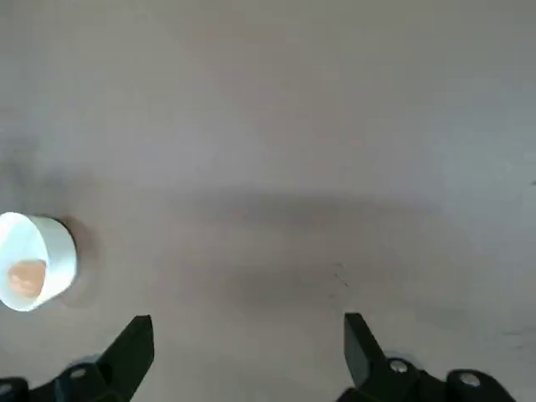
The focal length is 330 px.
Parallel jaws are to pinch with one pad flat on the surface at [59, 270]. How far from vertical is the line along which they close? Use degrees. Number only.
84
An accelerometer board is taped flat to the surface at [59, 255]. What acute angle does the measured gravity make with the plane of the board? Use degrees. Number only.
10
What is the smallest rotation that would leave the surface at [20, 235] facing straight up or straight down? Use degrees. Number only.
59
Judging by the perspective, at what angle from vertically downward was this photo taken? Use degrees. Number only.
22
